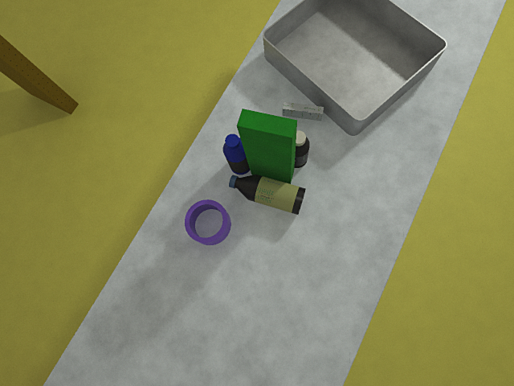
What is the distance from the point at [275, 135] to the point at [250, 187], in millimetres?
Around 203 mm
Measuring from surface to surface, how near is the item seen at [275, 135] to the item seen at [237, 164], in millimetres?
Around 6 mm
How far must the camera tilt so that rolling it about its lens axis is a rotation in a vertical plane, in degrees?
Around 73°
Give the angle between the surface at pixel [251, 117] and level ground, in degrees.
Around 0°
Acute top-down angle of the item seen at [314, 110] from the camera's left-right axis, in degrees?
Around 11°
